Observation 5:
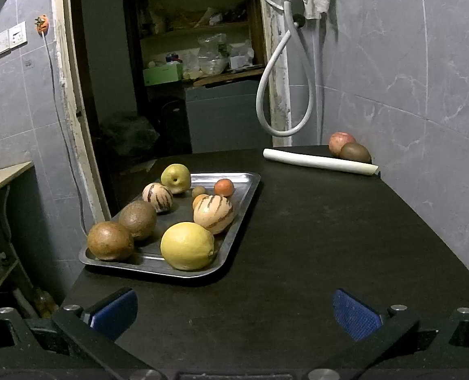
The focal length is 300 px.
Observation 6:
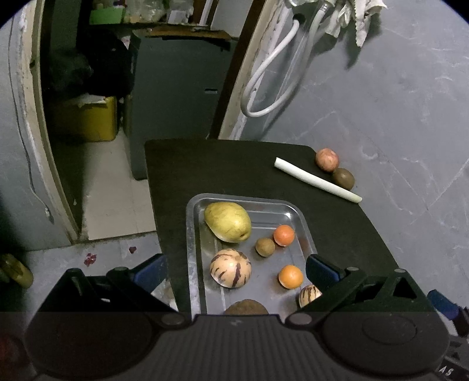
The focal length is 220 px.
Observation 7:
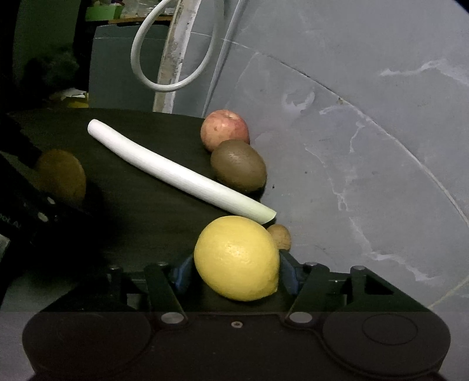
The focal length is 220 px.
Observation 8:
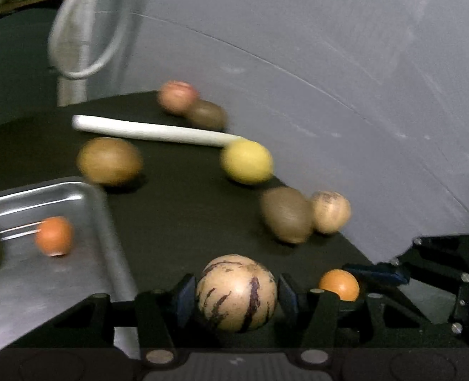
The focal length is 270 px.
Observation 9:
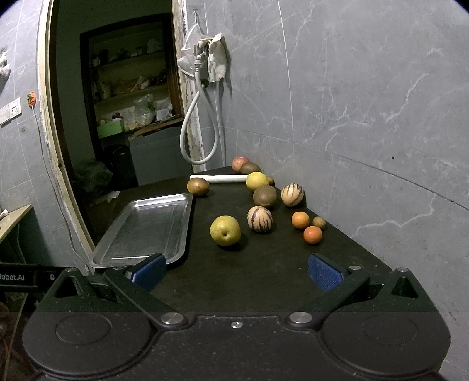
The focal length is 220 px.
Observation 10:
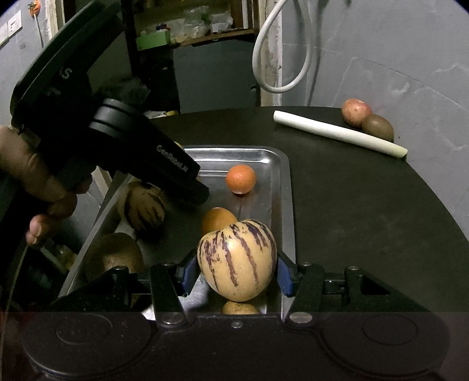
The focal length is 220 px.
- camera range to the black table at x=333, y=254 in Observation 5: 34.6 cm.
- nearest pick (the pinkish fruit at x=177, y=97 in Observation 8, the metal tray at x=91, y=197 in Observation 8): The metal tray.
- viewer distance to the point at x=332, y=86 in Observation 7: 14.5 cm.
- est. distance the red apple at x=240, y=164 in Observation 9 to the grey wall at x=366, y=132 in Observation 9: 48.5 cm.
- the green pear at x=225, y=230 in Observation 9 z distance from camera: 36.8 cm.
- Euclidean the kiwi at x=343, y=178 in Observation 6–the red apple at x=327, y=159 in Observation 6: 6.7 cm.
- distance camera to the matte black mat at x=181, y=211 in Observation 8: 28.1 cm.
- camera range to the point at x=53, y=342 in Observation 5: 7.2 cm.
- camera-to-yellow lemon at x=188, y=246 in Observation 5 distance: 31.4 cm.
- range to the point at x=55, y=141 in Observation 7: 20.3 cm.
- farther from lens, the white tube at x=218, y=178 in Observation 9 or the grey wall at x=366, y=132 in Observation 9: The white tube.
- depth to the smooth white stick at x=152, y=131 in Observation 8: 34.9 cm.
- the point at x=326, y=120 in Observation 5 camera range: 88.8 cm.
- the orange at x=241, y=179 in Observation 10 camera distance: 23.6 cm.
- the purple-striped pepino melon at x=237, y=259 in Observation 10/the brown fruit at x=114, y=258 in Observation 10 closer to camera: The purple-striped pepino melon.
